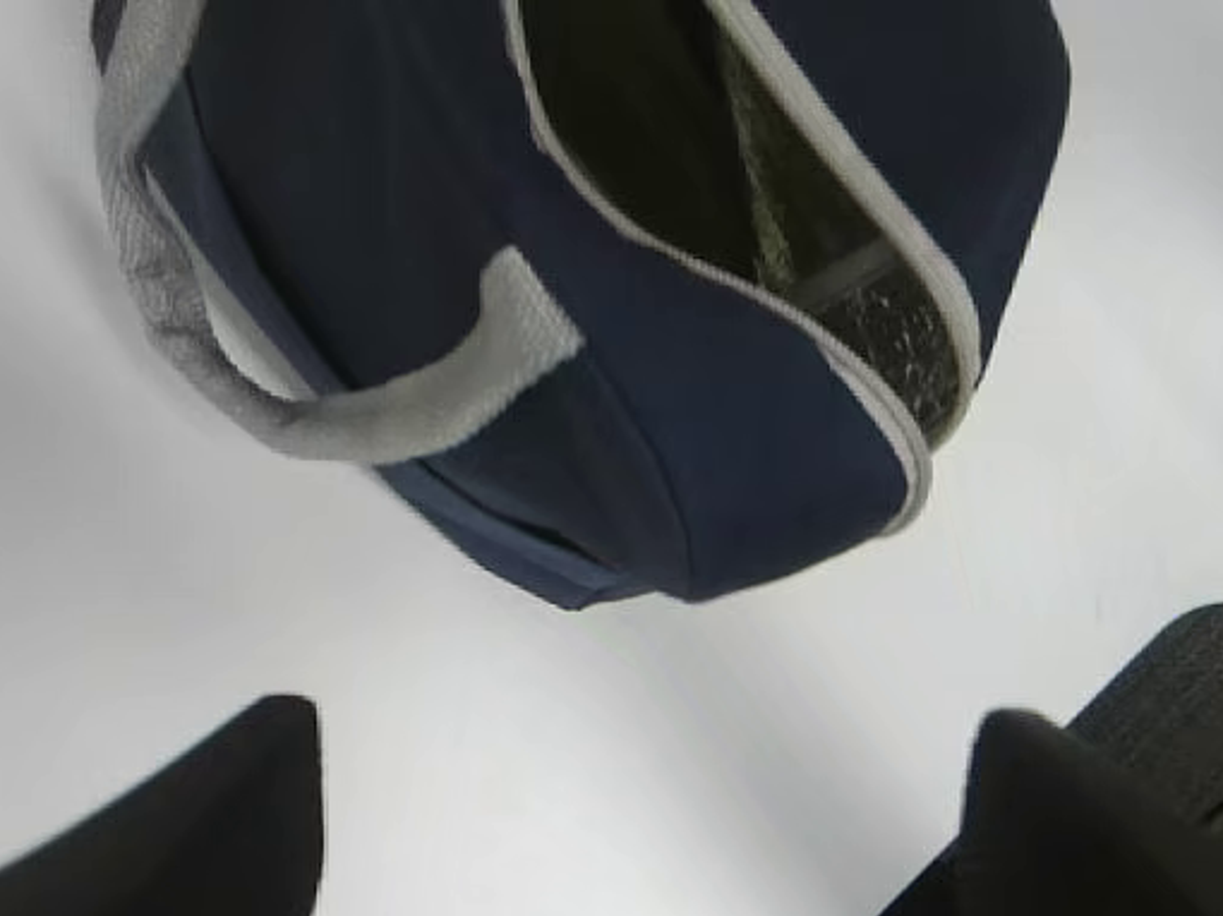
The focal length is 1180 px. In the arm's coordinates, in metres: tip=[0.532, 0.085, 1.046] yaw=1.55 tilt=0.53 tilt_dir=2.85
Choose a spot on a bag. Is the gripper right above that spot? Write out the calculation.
Bag: at (643, 276)
Where the gripper would land: (520, 746)
Offset right in the picture ≈ 0.008 m
Offset up in the picture ≈ 0.084 m
Picture right, in the arm's axes = (cos(yaw), sin(yaw)) = (cos(1.55), sin(1.55)) = (0.021, 1.000)
Picture up, in the arm's axes = (-sin(yaw), cos(yaw)) = (-1.000, 0.021)
Move = offset right × picture right + offset up × picture up = 0.008 × (0.021, 1.000) + 0.084 × (-1.000, 0.021) = (-0.084, 0.010) m
New position = tip + move = (0.532, 0.085) + (-0.084, 0.010) = (0.448, 0.095) m
Distance to move = √((-0.084)² + 0.010²) = 0.085 m
Lined up (within 0.02 m)? 0.085 ≥ 0.02, so no
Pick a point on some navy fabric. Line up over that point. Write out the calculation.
Navy fabric: at (948, 89)
Where the gripper would land: (520, 746)
Offset right in the picture ≈ 0.078 m
Offset up in the picture ≈ 0.142 m
Picture right, in the arm's axes = (cos(yaw), sin(yaw)) = (cos(1.55), sin(1.55)) = (0.021, 1.000)
Picture up, in the arm's axes = (-sin(yaw), cos(yaw)) = (-1.000, 0.021)
Move = offset right × picture right + offset up × picture up = 0.078 × (0.021, 1.000) + 0.142 × (-1.000, 0.021) = (-0.140, 0.081) m
New position = tip + move = (0.532, 0.085) + (-0.140, 0.081) = (0.392, 0.166) m
Distance to move = √((-0.140)² + 0.081²) = 0.162 m
Lined up before moving (within 0.02 m)? 0.162 ≥ 0.02, so no
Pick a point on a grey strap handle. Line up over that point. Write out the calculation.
Grey strap handle: at (430, 408)
Where the gripper would land: (520, 746)
Offset right in the picture ≈ -0.027 m
Offset up in the picture ≈ 0.070 m
Picture right, in the arm's axes = (cos(yaw), sin(yaw)) = (cos(1.55), sin(1.55)) = (0.021, 1.000)
Picture up, in the arm's axes = (-sin(yaw), cos(yaw)) = (-1.000, 0.021)
Move = offset right × picture right + offset up × picture up = -0.027 × (0.021, 1.000) + 0.070 × (-1.000, 0.021) = (-0.071, -0.026) m
New position = tip + move = (0.532, 0.085) + (-0.071, -0.026) = (0.461, 0.059) m
Distance to move = √((-0.071)² + (-0.026)²) = 0.076 m
Lined up before moving (within 0.02 m)? 0.076 ≥ 0.02, so no
